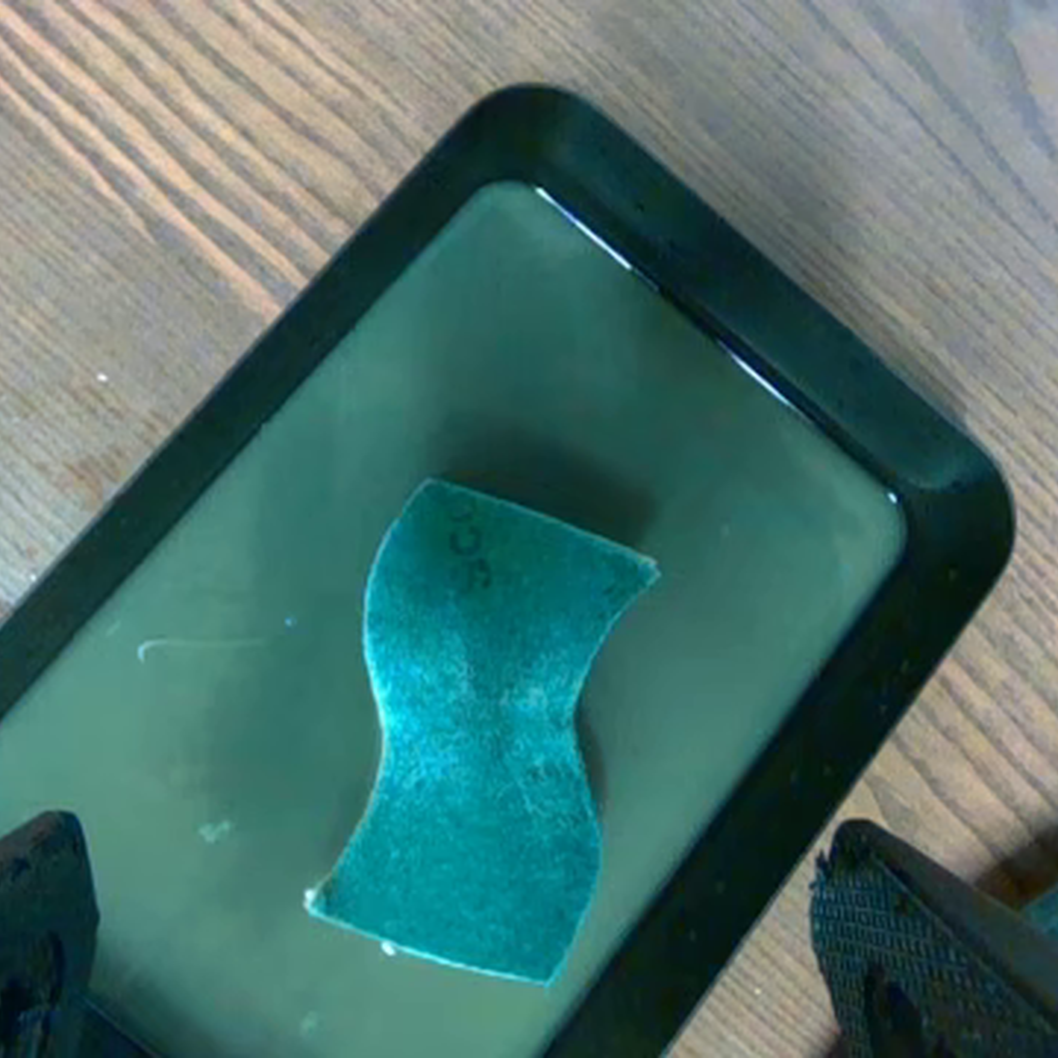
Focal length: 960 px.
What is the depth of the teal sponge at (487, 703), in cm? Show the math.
Actual size ≈ 11.4 cm
Edge pixels: (437, 963), (526, 510)
Apparent size = sqrt((526 - 437)^2 + (963 - 510)^2) = 462 px
Depth = focal length * actual size / apparent size = 960 * 11.4 / 462 = 23.7 cm
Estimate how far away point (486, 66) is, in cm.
29.1
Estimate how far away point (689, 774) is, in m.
0.277
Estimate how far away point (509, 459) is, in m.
0.278
